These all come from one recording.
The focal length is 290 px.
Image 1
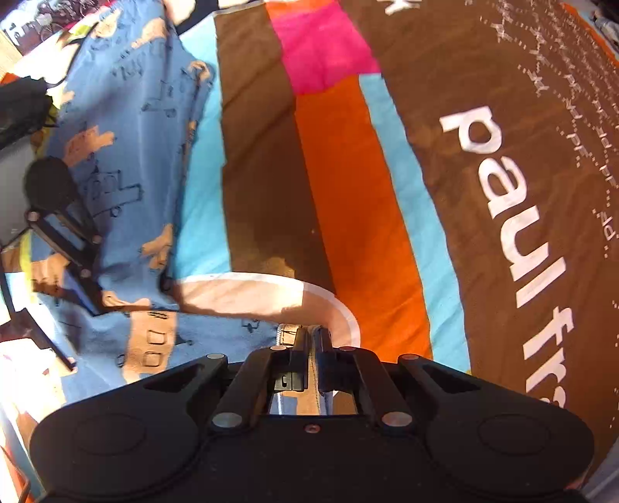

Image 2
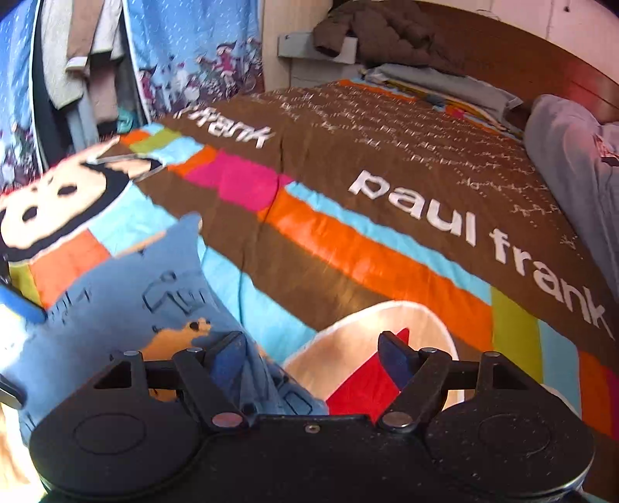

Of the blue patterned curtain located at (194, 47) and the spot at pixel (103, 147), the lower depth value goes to the spot at pixel (103, 147).
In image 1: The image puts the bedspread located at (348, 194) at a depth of 201 millimetres.
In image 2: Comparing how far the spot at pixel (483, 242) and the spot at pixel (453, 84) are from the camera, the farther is the spot at pixel (453, 84).
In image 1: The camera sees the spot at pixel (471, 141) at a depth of 207 millimetres.
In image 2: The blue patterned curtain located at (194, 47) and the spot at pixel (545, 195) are 1158 millimetres apart.
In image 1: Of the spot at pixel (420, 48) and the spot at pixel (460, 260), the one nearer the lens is the spot at pixel (460, 260).
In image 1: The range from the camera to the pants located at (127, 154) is 201 millimetres.
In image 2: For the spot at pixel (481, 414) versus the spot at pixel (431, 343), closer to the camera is the spot at pixel (481, 414).
